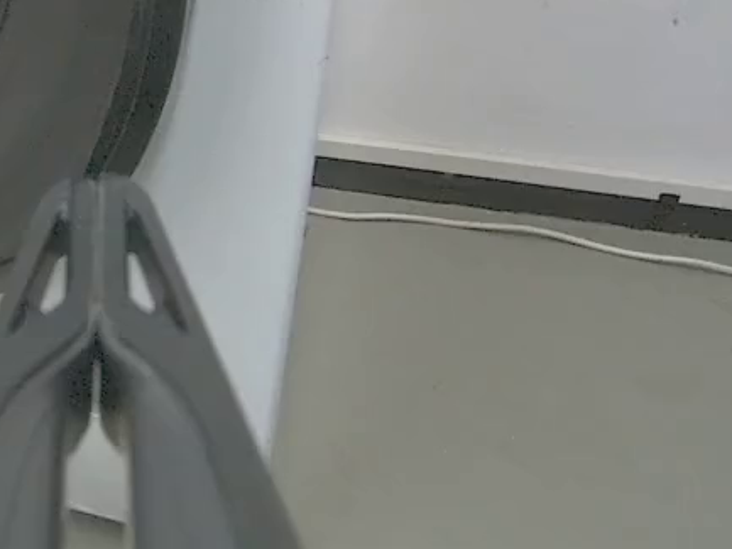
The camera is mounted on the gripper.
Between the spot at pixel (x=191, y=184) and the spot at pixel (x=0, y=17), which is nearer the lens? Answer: spot at pixel (x=0, y=17)
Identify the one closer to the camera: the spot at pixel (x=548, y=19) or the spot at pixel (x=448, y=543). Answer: spot at pixel (x=448, y=543)
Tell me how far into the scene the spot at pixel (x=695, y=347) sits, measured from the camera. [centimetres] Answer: 93.6
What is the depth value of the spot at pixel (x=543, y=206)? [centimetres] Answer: 104.6
